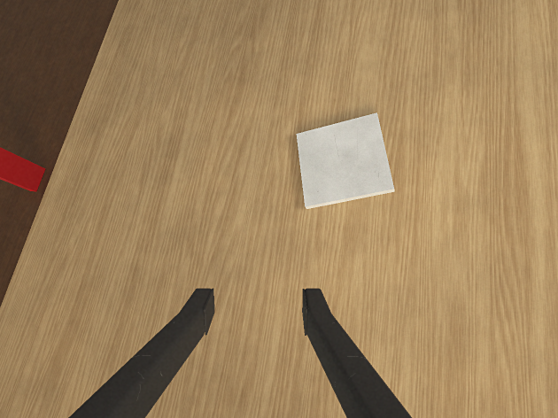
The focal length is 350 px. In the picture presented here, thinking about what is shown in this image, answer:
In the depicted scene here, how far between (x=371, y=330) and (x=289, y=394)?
0.252ft

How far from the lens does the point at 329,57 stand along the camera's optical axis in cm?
35.0

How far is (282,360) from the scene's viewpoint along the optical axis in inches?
10.53

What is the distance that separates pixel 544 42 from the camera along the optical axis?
28.4cm

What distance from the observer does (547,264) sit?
0.765ft

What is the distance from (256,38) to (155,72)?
0.133 meters

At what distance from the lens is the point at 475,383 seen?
0.225m

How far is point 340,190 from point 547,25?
216 mm

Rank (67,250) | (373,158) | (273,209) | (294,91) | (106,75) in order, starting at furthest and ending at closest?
(106,75) > (67,250) > (294,91) > (273,209) > (373,158)

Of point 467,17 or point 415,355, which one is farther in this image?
point 467,17

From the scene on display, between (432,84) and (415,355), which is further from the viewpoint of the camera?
(432,84)

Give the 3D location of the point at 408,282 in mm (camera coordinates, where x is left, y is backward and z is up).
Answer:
(-95, -257, -54)

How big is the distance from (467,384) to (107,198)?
36.9cm

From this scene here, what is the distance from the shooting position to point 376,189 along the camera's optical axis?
11.10 inches

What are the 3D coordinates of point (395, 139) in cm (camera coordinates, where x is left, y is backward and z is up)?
(-9.9, -29.8, 5.9)

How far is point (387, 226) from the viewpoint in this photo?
0.904ft

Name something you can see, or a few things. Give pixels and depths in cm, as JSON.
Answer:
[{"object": "tile", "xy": [344, 162], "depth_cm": 29.9}]

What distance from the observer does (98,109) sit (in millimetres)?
440
